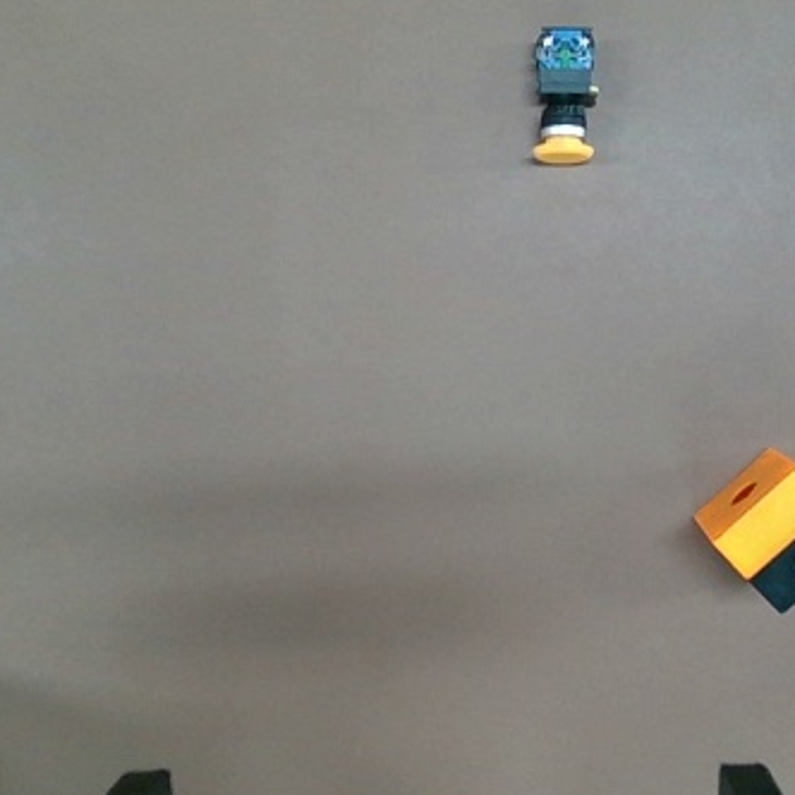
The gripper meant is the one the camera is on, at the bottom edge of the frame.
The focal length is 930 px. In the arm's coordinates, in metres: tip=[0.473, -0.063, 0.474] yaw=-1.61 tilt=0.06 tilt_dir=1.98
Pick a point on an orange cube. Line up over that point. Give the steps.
Orange cube: at (774, 523)
Where the gripper would land: (523, 435)
Error right in the image ≈ 0.156 m
Error up in the image ≈ -0.046 m
Image right, in the arm's axes = (cos(yaw), sin(yaw)) = (cos(-1.61), sin(-1.61)) = (-0.039, -0.999)
Image up, in the arm's axes = (-sin(yaw), cos(yaw)) = (0.999, -0.039)
Move = error right * image right + error up * image up = 0.156 * (-0.039, -0.999) + (-0.046) * (0.999, -0.039) = (-0.052, -0.154) m
Goal = tip + move = (0.473, -0.063) + (-0.052, -0.154) = (0.421, -0.217) m
Distance to move = sqrt((-0.052)^2 + (-0.154)^2) = 0.163 m
Lined up before the move (within 0.02 m)? 0.163 >= 0.02, so no
